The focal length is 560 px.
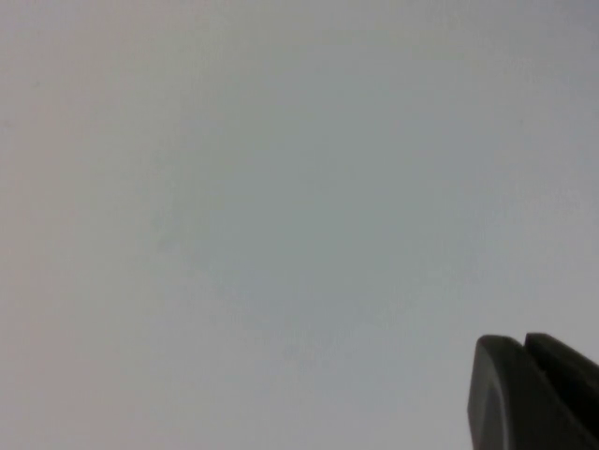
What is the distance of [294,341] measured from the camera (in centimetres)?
34.6

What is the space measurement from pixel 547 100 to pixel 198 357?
0.856 feet

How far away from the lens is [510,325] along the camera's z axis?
342mm

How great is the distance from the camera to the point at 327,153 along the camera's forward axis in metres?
0.342

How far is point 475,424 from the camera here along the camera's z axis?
111mm

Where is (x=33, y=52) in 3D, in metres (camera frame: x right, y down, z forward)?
(-0.159, -0.109, 0.346)

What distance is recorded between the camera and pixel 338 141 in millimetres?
342

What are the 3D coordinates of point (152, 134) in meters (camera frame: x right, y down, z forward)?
(-0.088, -0.060, 0.346)

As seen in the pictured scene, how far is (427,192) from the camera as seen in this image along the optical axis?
0.341 meters

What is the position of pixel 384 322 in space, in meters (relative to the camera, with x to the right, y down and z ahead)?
(0.054, 0.054, 0.343)

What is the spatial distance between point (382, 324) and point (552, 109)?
16.4cm

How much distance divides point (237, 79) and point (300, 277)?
12.6 cm

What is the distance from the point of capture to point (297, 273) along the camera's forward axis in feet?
1.130

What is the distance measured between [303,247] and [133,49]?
158 millimetres

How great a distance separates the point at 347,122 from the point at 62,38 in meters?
0.180

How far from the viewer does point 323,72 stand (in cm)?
34.2

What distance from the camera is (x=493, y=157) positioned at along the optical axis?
0.340 m

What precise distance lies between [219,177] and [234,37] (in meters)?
0.085
